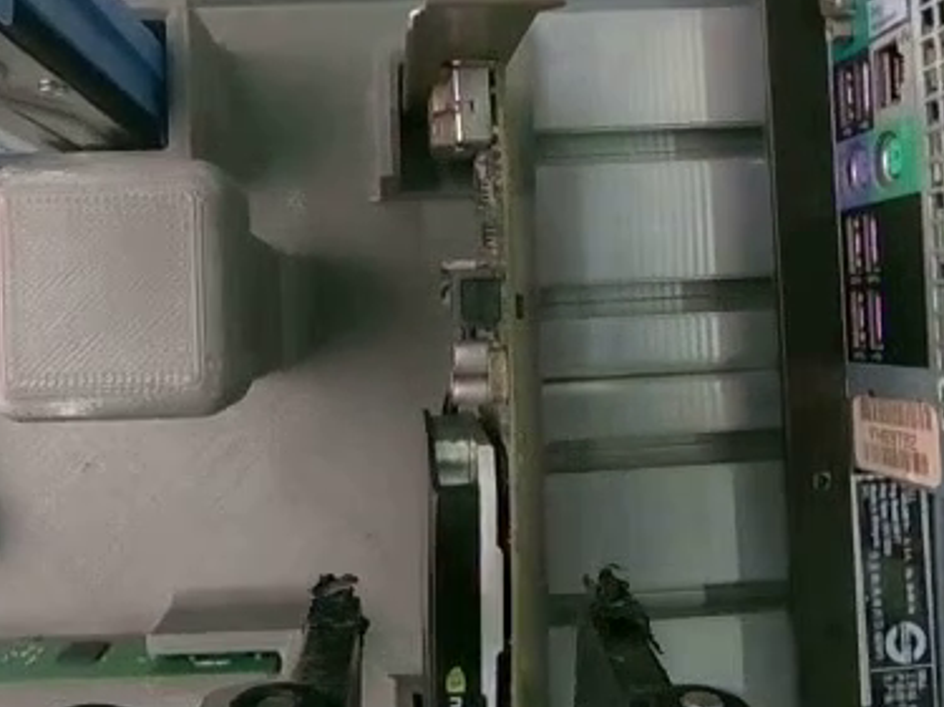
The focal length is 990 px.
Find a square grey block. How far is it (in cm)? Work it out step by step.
Position in the image: (99, 285)
Edges: (142, 154), (142, 418)
Span in the image = 418 − 154 = 264 px
Actual span ≈ 3.0 cm
Depth = focal length × actual span / span in the image = 990 × 3.0 / 264 = 11.2 cm
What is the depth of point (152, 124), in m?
0.212
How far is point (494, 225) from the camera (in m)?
0.185
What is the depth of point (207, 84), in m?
0.229
